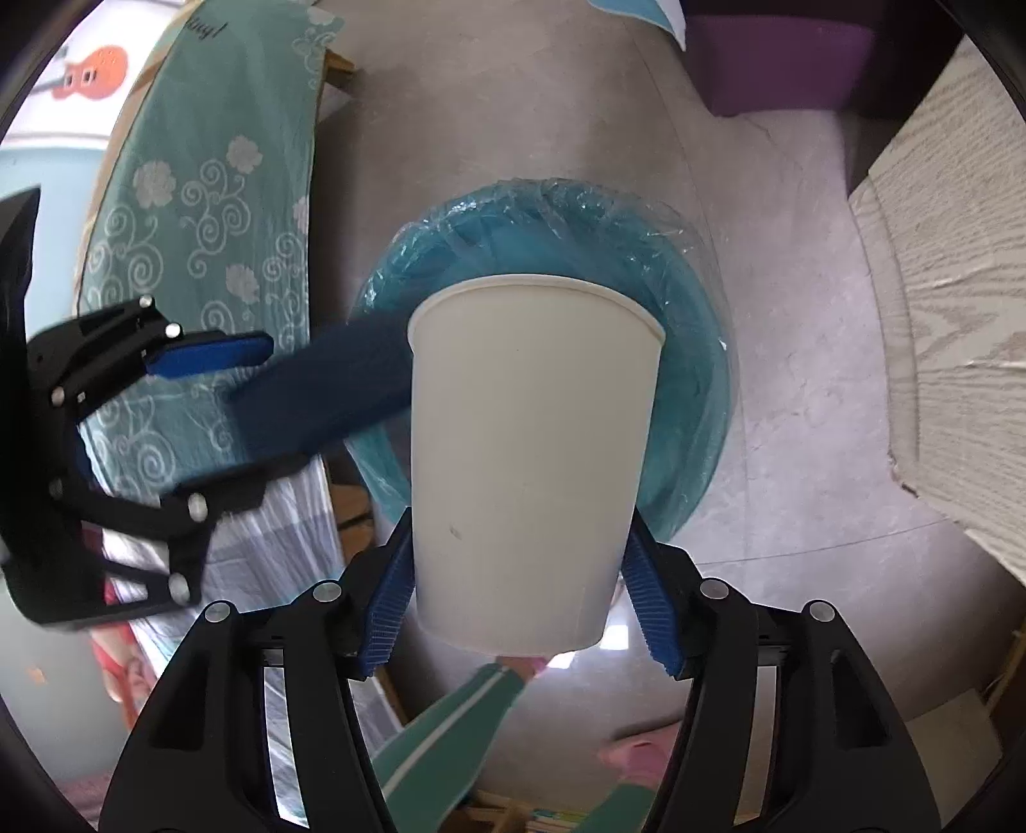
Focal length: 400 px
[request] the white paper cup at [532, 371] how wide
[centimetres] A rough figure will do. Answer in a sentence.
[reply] The breadth of the white paper cup at [532, 371] is about 6 centimetres.
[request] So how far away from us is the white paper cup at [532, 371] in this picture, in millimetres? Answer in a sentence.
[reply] Seen from the camera, the white paper cup at [532, 371] lies at a depth of 80 millimetres.
